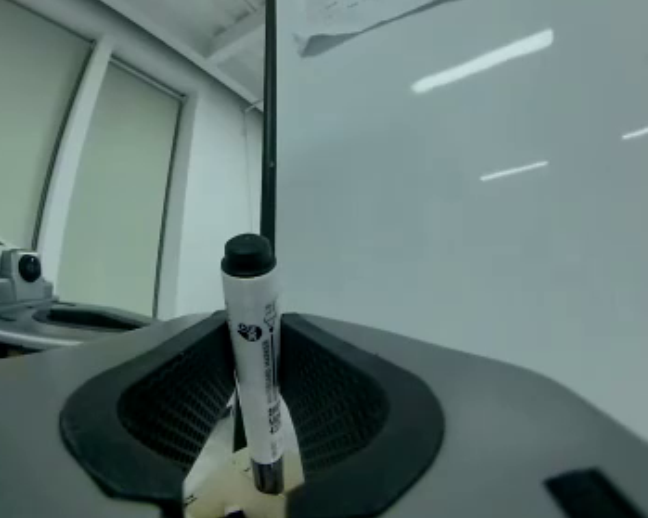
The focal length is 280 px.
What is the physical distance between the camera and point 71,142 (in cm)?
100.8

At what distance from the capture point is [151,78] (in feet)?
5.043

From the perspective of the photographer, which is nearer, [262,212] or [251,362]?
[251,362]

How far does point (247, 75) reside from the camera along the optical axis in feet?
6.218

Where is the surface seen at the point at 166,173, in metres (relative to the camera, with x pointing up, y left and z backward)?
(0.587, 1.157, -1.782)

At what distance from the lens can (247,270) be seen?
0.082 m

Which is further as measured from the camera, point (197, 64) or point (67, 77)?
point (197, 64)

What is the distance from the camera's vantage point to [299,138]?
262 millimetres

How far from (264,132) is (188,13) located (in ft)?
6.472

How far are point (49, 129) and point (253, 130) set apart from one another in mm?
1762

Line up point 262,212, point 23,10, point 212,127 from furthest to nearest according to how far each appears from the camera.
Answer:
point 212,127, point 23,10, point 262,212

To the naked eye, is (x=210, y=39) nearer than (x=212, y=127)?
Yes

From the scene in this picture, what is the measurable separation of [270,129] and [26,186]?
164.6cm

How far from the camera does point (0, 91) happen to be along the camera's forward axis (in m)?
0.686

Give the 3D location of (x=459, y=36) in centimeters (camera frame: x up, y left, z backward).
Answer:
(16.8, -12.3, -17.9)

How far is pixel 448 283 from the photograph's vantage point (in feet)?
0.649

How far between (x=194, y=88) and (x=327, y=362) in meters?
2.373

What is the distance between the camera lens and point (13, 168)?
86.4 centimetres

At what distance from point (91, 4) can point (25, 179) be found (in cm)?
122.7

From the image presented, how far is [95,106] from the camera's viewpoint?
1219 millimetres

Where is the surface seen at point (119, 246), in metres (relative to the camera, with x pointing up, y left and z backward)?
(0.012, 1.278, -1.513)

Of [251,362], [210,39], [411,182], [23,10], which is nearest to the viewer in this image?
[251,362]

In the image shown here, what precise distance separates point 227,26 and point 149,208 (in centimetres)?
147.0
